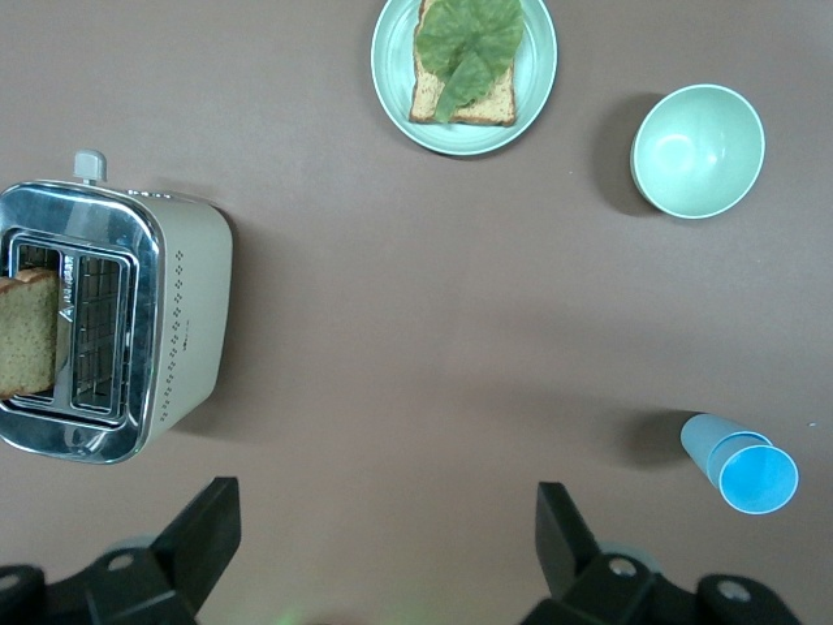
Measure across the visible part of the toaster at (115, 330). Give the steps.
Real size ~ 24.9 cm
Edge pixels: (115, 190), (115, 461)
Size in pixels = 461 - 190 = 271 px
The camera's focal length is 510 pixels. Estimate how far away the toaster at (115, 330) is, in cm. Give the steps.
Distance from the camera = focal length * real size / size in pixels = 510 * 24.9 / 271 = 46.9 cm
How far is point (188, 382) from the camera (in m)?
0.527
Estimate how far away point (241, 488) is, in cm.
65.8
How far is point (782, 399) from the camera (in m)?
0.623
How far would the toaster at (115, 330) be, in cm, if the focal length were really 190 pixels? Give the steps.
Distance from the camera = focal length * real size / size in pixels = 190 * 24.9 / 271 = 17.5 cm
